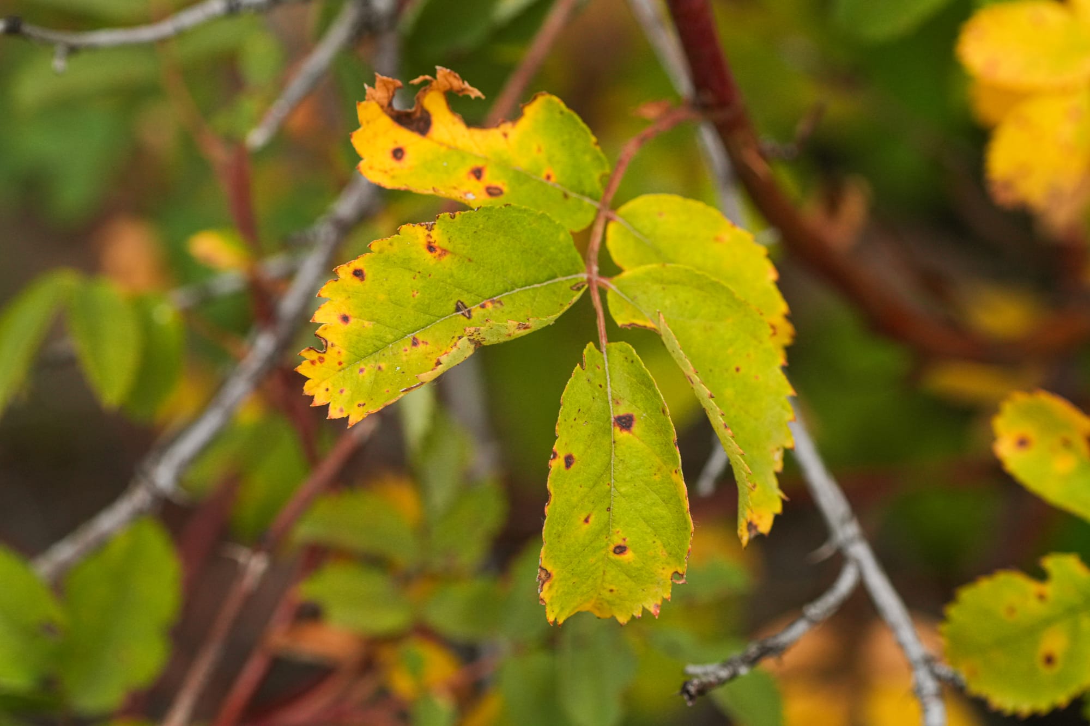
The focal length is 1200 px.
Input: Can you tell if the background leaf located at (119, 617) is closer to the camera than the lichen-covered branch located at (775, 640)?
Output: No.
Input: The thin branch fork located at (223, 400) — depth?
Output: About 0.190 m.
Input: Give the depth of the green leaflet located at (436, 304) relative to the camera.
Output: About 0.132 m.
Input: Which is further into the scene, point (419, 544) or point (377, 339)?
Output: Point (419, 544).
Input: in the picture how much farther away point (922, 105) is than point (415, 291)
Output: About 0.150 m.
